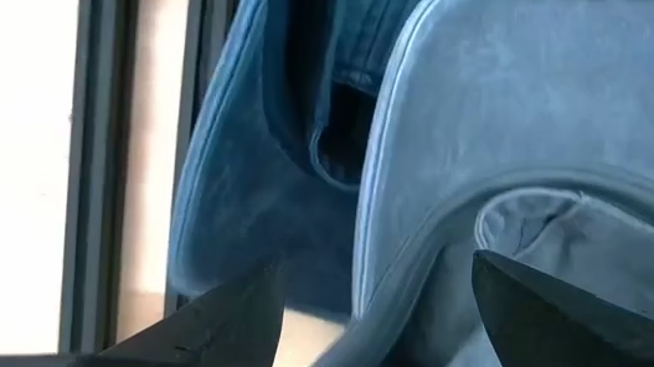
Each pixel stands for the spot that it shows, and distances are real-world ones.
| point-to-point distance the point at (x=41, y=275)–the point at (x=299, y=278) | 0.145 m |
| the point at (x=184, y=114) depth value | 0.225 m |
| camera-to-point at (x=143, y=185) distance | 0.229 m |
| sensor-to-point at (x=71, y=94) distance | 0.222 m |
